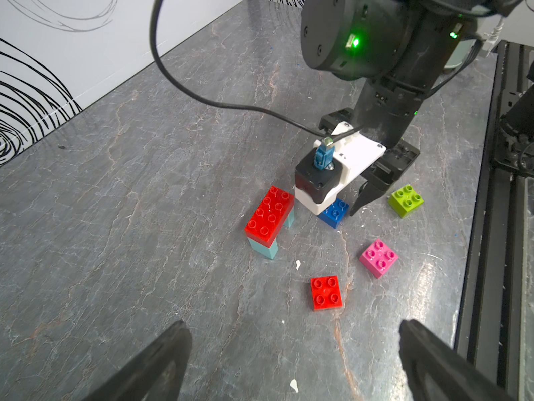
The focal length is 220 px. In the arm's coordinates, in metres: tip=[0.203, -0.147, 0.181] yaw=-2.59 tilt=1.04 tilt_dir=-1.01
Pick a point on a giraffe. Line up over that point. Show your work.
Giraffe: pixel (269, 215)
Spot straight below the gripper: (296, 345)
Error right in the picture: about -0.031 m
Error up in the picture: about 0.120 m
Picture right, in the arm's axes = (cos(yaw), sin(yaw)) = (cos(-2.59), sin(-2.59)) = (-0.852, -0.524)
Picture up, in the arm's axes = (-sin(yaw), cos(yaw)) = (0.524, -0.852)
Move = error right * picture right + error up * picture up = -0.031 * (-0.852, -0.524) + 0.120 * (0.524, -0.852) = (0.089, -0.086) m
Goal = tip + move = (0.203, -0.147) + (0.089, -0.086) = (0.292, -0.233) m
Distance to move = sqrt(0.089^2 + (-0.086)^2) = 0.124 m
Already lined up (within 0.02 m)? 0.124 >= 0.02, so no
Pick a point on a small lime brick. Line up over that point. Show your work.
Small lime brick: pixel (406, 201)
Spot straight below the gripper: (296, 345)
Error right in the picture: about 0.151 m
Error up in the picture: about 0.157 m
Picture right, in the arm's axes = (cos(yaw), sin(yaw)) = (cos(-2.59), sin(-2.59)) = (-0.852, -0.524)
Picture up, in the arm's axes = (-sin(yaw), cos(yaw)) = (0.524, -0.852)
Move = error right * picture right + error up * picture up = 0.151 * (-0.852, -0.524) + 0.157 * (0.524, -0.852) = (-0.046, -0.213) m
Goal = tip + move = (0.203, -0.147) + (-0.046, -0.213) = (0.157, -0.360) m
Distance to move = sqrt((-0.046)^2 + (-0.213)^2) = 0.218 m
Already lined up (within 0.02 m)? 0.218 >= 0.02, so no
